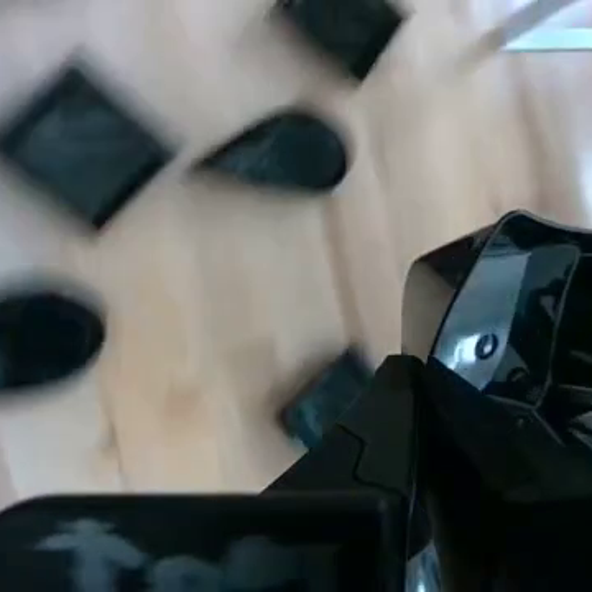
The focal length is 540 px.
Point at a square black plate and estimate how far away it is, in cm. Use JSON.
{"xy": [81, 147], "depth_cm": 25.1}
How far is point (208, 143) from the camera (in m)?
0.28
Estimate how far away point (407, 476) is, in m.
0.06
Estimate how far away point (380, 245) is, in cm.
32.9
